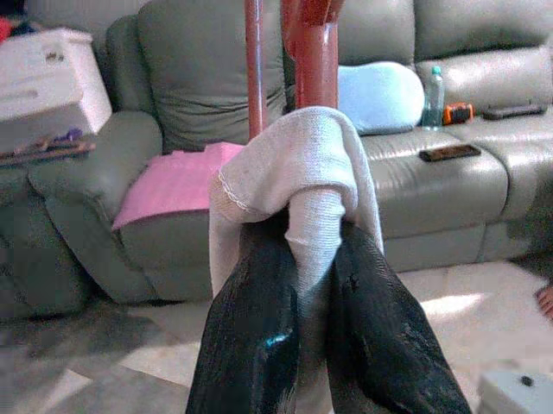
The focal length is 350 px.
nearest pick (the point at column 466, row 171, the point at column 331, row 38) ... The point at column 331, row 38.
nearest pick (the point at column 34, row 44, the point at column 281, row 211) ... The point at column 281, row 211.
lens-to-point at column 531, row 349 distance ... 940 mm.
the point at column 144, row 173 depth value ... 1079 mm.
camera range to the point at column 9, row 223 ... 942 mm.
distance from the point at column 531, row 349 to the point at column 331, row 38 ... 1151 mm.
